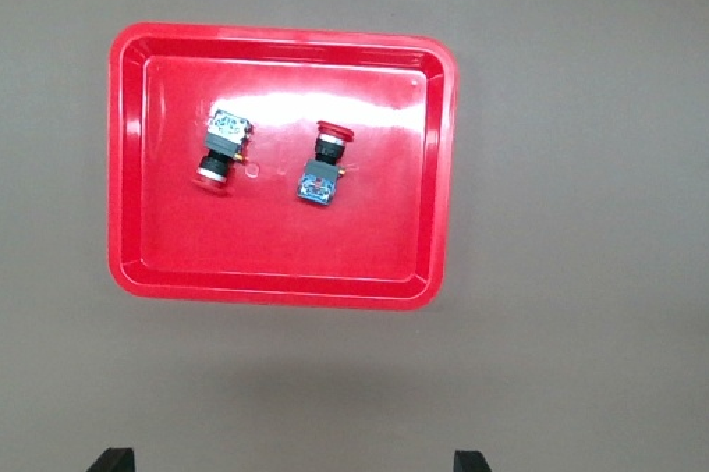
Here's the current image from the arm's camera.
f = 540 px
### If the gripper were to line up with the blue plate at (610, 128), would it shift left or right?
blue plate not found

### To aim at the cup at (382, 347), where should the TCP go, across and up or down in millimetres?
cup not found

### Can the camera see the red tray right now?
yes

